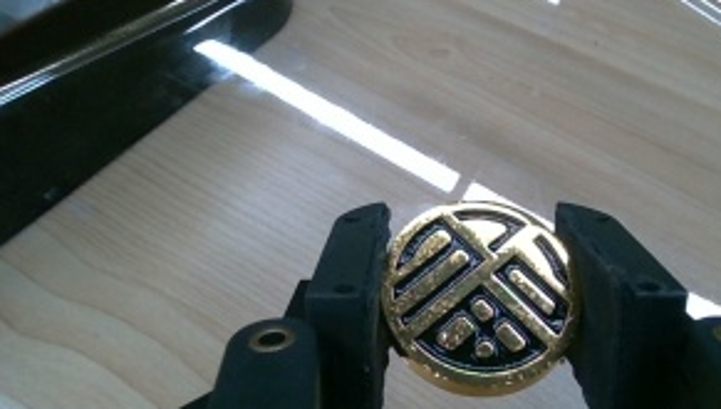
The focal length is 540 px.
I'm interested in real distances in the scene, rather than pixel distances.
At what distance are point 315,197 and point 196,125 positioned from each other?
6.2 centimetres

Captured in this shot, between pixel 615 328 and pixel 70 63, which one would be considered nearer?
pixel 615 328

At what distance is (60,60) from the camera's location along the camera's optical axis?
0.184 meters

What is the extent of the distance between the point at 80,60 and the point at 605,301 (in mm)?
182

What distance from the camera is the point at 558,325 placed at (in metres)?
0.082

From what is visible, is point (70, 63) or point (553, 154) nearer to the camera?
point (70, 63)

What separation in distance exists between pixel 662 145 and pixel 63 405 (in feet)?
0.768

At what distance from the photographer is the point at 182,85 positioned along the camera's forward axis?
0.753ft

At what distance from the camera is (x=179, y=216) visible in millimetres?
204

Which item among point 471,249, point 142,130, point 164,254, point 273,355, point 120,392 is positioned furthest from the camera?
point 142,130

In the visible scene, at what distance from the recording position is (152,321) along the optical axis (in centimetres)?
18.1

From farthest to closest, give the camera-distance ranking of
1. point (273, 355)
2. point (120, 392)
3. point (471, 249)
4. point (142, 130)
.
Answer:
point (142, 130), point (120, 392), point (471, 249), point (273, 355)

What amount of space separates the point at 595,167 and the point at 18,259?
0.700 feet

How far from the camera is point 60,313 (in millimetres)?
184

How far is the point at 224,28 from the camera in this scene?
0.235 m

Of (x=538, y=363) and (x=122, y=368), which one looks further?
(x=122, y=368)

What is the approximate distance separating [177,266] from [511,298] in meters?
0.138

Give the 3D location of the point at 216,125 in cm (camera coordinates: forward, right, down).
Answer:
(22.9, -5.8, -3.2)

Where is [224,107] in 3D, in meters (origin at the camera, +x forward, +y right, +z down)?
(0.236, -0.056, -0.041)

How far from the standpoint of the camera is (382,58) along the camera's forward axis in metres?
0.251

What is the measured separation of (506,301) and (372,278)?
0.023 meters

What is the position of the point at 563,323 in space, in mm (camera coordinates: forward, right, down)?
(82, 32, 19)

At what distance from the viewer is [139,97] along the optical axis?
216 mm
